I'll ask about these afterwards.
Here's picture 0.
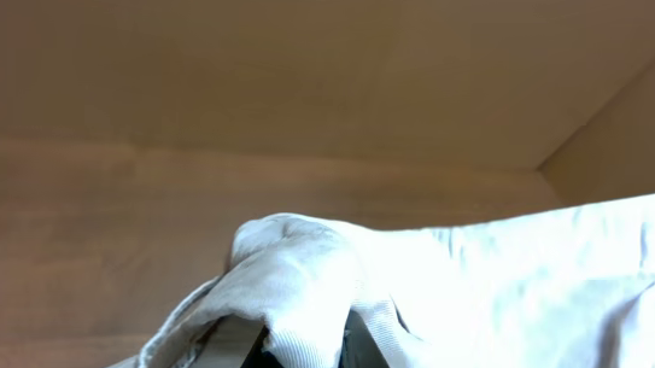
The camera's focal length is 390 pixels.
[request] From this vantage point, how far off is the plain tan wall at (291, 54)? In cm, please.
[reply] 66.0 cm
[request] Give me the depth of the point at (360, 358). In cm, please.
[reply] 6.8 cm
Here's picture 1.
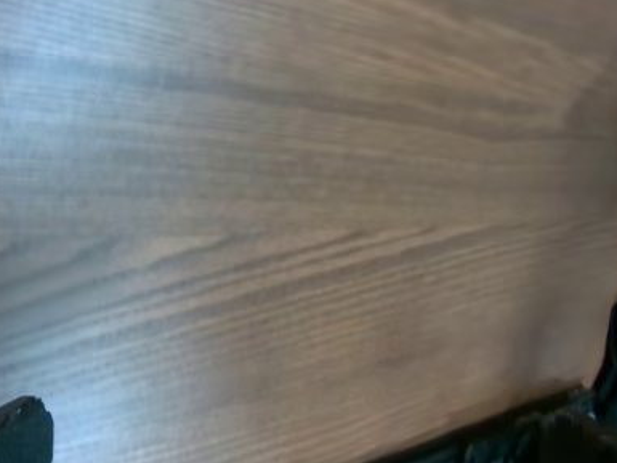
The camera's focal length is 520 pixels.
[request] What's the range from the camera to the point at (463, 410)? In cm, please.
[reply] 50.7 cm
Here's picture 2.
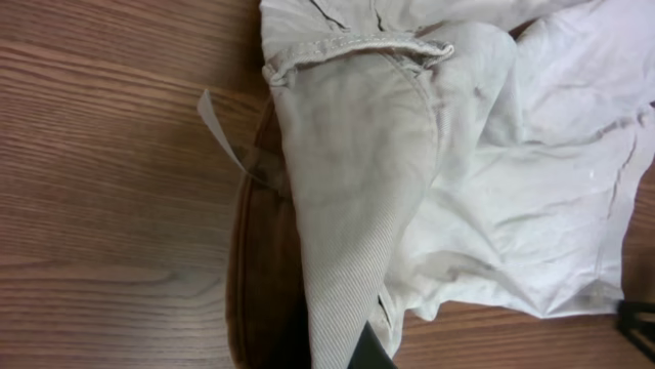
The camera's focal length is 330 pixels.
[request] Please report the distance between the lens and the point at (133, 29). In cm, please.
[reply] 26.0 cm
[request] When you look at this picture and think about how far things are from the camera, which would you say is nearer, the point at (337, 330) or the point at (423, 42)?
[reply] the point at (337, 330)
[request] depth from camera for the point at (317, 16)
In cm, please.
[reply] 29.0 cm
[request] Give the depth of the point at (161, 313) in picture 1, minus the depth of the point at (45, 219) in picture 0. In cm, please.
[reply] -29.1 cm
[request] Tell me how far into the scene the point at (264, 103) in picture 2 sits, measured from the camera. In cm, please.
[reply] 28.8 cm
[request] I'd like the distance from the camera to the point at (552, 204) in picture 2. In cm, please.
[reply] 36.7 cm
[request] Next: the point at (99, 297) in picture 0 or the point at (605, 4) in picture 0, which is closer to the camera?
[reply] the point at (99, 297) in picture 0
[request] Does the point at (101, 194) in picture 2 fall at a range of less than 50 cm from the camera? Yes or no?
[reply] yes
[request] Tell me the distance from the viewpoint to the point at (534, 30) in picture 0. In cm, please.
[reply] 74.2 cm
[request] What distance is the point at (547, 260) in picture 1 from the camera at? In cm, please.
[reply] 53.5 cm
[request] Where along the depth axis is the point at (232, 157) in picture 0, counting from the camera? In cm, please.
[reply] 81.5 cm
